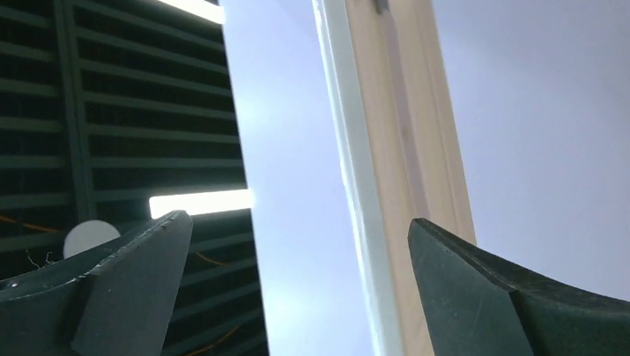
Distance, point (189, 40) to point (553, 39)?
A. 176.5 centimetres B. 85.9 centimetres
A.
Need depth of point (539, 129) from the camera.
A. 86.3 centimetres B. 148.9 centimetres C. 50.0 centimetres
C.
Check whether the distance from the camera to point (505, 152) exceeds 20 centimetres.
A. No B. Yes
B.
